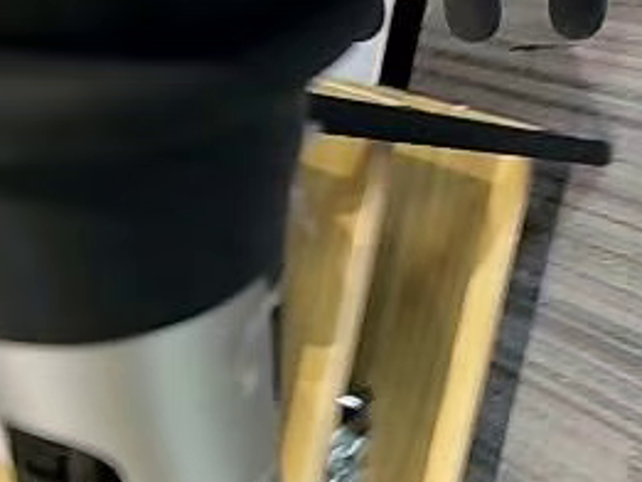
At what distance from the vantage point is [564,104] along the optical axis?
2.290 feet

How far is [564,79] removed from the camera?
2.286ft

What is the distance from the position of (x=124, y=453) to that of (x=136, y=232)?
0.022 meters

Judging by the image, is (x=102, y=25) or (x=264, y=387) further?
(x=264, y=387)

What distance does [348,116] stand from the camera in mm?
444

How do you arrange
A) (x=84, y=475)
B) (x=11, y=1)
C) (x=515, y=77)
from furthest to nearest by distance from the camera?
(x=515, y=77), (x=84, y=475), (x=11, y=1)

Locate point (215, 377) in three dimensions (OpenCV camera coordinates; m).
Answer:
(-0.009, 0.012, 0.072)

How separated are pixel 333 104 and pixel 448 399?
1.149ft

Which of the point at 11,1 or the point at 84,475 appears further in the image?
the point at 84,475

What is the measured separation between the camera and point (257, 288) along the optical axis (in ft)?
0.236

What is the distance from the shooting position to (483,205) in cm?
65.3

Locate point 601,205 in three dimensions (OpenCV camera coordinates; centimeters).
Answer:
(25.7, -3.2, 67.4)

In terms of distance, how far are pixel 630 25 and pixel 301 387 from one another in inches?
16.61

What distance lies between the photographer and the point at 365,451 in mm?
746

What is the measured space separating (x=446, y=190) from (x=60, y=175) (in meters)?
0.630

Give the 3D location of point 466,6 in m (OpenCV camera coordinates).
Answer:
(0.034, -0.055, 0.174)

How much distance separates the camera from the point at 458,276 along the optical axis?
26.42 inches

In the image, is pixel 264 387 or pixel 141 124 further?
pixel 264 387

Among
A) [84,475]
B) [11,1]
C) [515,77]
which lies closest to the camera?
[11,1]

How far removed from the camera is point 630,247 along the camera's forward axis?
655 millimetres

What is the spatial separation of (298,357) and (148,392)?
50.0 cm

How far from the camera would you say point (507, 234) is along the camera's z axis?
652mm
